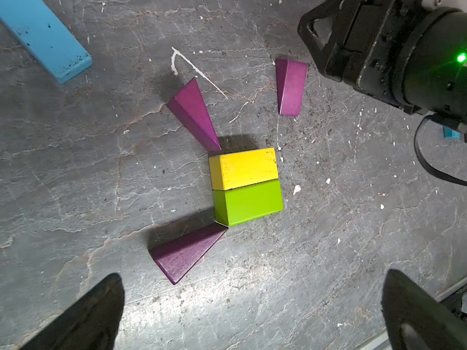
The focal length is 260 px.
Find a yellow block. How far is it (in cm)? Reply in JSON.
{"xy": [250, 167], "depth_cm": 24.3}
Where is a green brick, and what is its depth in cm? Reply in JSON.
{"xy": [247, 203], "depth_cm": 23.7}
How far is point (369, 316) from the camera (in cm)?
34.2
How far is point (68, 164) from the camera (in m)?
0.20
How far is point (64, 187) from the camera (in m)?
0.20
